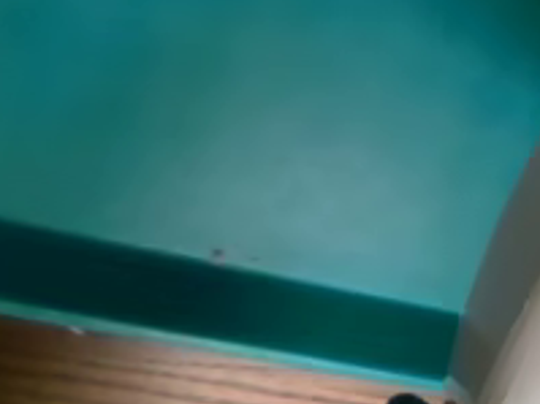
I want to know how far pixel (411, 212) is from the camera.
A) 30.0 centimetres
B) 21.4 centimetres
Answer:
B)
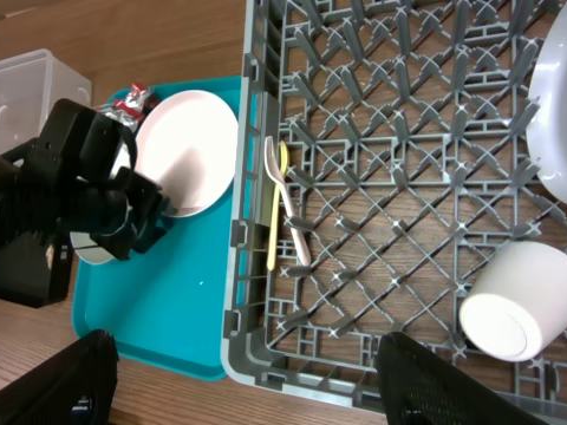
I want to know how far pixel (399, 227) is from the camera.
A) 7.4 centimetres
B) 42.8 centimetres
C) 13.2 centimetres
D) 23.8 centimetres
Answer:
B)
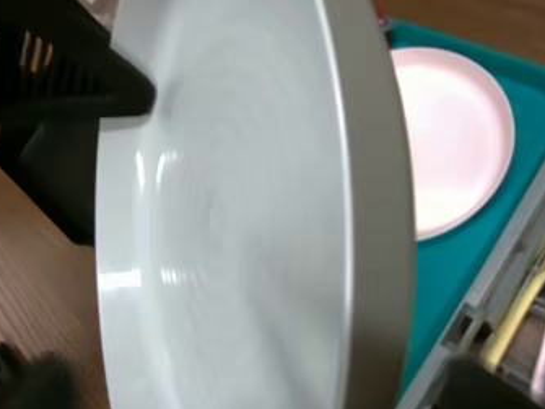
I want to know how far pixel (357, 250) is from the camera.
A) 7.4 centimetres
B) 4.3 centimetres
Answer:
A)
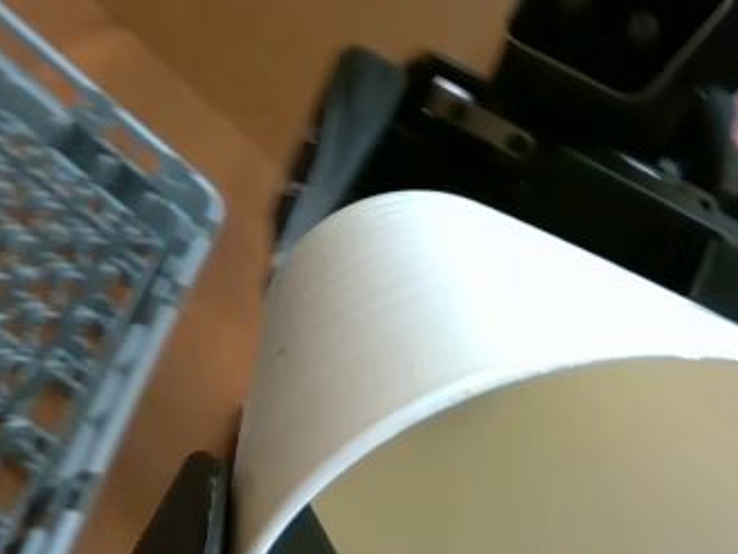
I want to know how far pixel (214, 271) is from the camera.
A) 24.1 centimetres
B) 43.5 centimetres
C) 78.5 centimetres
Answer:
C)
